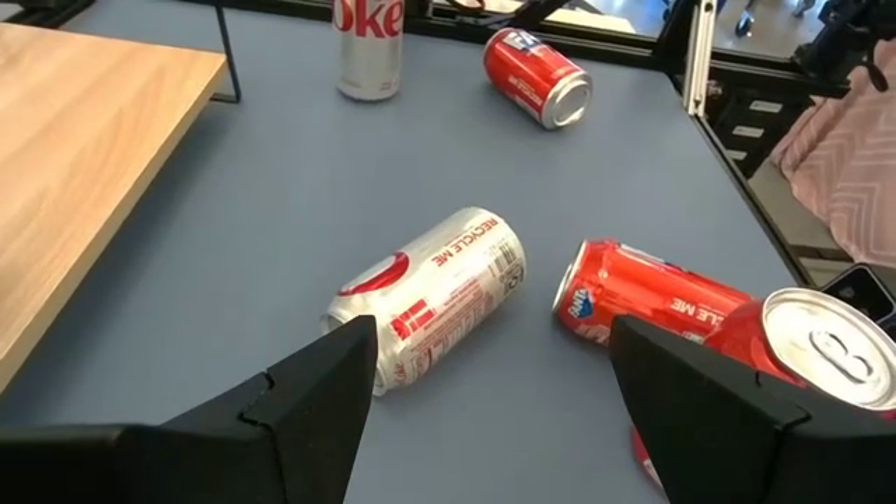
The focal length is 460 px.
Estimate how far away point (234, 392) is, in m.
0.067
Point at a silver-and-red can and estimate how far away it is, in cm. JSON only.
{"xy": [437, 286], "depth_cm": 24.1}
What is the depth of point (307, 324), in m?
0.281
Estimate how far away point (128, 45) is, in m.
0.382
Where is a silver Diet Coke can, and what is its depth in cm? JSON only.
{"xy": [368, 20], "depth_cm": 39.9}
